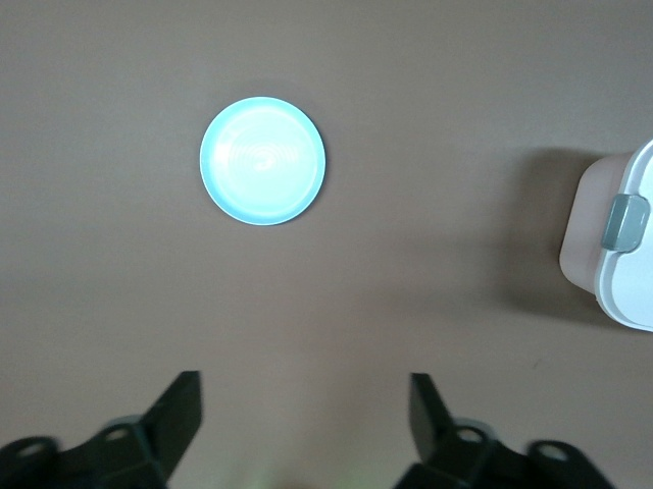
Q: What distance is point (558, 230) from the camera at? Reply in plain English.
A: Along the camera's viewing axis, point (558, 230) is 23.6 in out.
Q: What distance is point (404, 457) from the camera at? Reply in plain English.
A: Along the camera's viewing axis, point (404, 457) is 26.3 in out.
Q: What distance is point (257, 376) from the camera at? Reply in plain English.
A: Along the camera's viewing axis, point (257, 376) is 25.6 in out.
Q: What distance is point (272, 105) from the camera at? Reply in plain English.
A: Along the camera's viewing axis, point (272, 105) is 22.4 in out.
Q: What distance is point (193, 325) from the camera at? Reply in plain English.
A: Along the camera's viewing axis, point (193, 325) is 25.2 in out.
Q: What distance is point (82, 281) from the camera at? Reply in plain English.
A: Along the camera's viewing axis, point (82, 281) is 24.9 in out.
